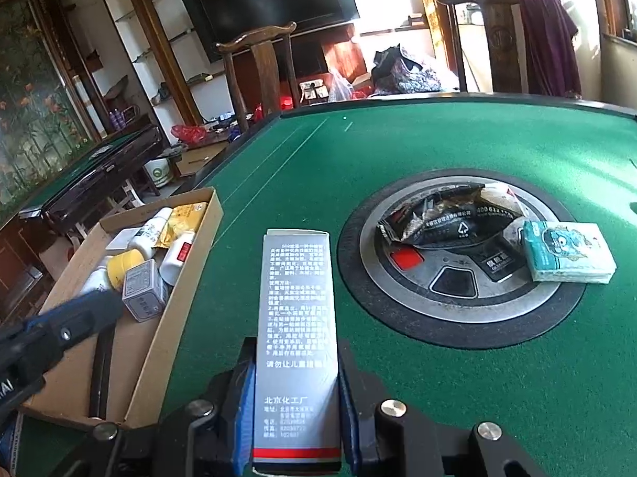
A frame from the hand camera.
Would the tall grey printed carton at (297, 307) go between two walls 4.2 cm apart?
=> yes
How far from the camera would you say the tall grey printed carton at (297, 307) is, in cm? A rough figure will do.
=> The tall grey printed carton at (297, 307) sits about 11 cm away.
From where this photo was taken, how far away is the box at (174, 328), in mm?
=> It's 256 mm away.
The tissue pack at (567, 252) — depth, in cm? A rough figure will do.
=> Estimated at 17 cm.
